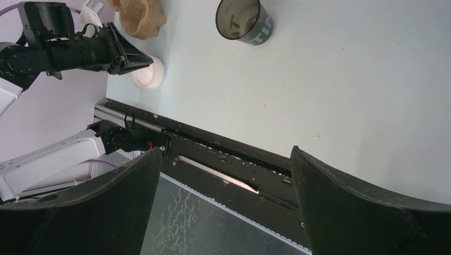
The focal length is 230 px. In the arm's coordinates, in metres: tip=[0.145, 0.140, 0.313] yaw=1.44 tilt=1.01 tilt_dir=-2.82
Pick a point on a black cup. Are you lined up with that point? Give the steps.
Black cup: pixel (234, 19)
Where the gripper would land, going straight down: (324, 133)
Offset right in the image ≈ -0.157 m
Offset up in the image ≈ 0.218 m
Image right, in the arm's axes = (cos(yaw), sin(yaw)) = (cos(1.44), sin(1.44)) = (0.130, 0.991)
Image up, in the arm's axes = (-sin(yaw), cos(yaw)) = (-0.991, 0.130)
Move = offset right * image right + offset up * image up = -0.157 * (0.130, 0.991) + 0.218 * (-0.991, 0.130) = (-0.236, -0.127) m
New position = tip + move = (0.145, 0.140) + (-0.236, -0.127) = (-0.091, 0.013) m
Distance to move = sqrt((-0.236)^2 + (-0.127)^2) = 0.268 m
Lined up (within 0.02 m)? 0.268 >= 0.02, so no
